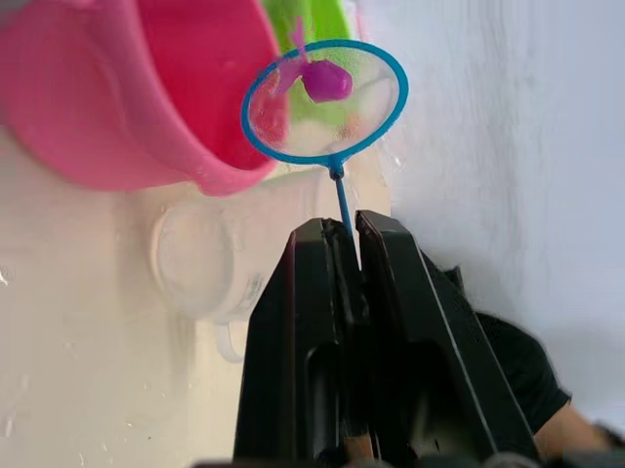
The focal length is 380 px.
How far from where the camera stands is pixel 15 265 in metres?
0.169

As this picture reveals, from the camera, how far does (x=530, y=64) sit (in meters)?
0.589

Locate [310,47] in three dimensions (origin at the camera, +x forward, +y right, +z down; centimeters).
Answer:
(17.6, -0.1, -8.5)

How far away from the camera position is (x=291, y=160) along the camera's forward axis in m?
0.160

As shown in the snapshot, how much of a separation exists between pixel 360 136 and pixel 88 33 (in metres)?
0.103

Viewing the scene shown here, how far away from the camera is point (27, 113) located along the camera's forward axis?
0.510 ft

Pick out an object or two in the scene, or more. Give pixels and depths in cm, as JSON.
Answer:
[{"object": "pink fish", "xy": [326, 81], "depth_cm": 17.2}]

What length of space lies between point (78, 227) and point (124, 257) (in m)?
0.031

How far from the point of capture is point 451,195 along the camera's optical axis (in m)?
0.741

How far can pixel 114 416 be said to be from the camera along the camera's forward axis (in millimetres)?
204

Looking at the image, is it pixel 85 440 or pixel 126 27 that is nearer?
pixel 126 27

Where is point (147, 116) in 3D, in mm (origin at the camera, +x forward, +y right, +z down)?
(134, -58, -41)

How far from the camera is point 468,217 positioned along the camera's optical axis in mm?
757

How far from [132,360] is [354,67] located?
0.647 feet

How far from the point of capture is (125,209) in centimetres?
22.2

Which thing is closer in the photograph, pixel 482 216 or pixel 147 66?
pixel 147 66

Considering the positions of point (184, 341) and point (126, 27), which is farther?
point (184, 341)
